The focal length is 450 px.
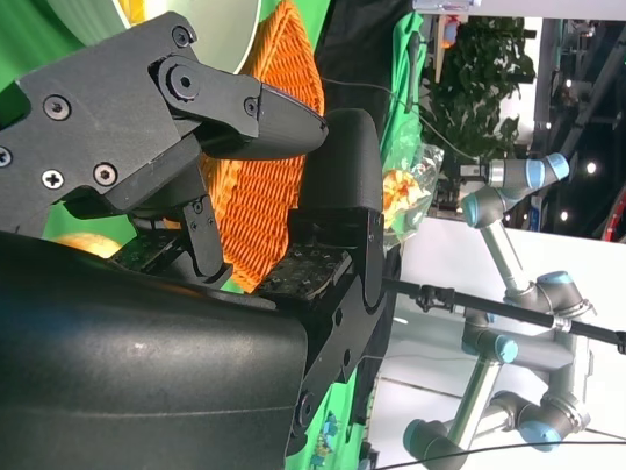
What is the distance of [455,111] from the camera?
4.468m

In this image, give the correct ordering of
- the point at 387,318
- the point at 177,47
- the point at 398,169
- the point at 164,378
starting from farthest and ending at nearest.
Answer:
the point at 387,318
the point at 398,169
the point at 177,47
the point at 164,378

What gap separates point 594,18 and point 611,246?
5.522 ft

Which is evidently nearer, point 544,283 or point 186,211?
point 186,211

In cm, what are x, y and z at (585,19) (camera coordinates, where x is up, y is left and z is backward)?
(134.8, -170.6, -274.7)

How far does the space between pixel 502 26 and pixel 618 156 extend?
113.31 inches

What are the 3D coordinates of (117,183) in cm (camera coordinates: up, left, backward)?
(1.1, 4.2, -9.6)

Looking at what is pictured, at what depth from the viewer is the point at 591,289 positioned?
6.068ft

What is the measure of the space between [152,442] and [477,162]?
126.4 cm

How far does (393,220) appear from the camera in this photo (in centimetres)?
108.4

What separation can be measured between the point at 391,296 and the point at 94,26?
1257 millimetres

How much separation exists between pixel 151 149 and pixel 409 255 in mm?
1968

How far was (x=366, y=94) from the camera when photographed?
109.8 cm

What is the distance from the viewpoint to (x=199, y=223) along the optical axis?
16.3 centimetres

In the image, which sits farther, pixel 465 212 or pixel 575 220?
pixel 575 220

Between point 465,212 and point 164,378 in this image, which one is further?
point 465,212

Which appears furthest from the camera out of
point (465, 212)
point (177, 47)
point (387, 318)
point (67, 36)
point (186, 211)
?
point (465, 212)

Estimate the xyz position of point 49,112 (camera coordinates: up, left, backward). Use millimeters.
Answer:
(24, 51, -86)

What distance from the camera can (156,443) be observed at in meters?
0.074

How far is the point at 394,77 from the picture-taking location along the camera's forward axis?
110.7cm

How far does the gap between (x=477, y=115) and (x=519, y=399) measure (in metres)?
3.499

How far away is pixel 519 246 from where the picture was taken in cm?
198.3

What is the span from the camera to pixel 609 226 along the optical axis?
6002 mm
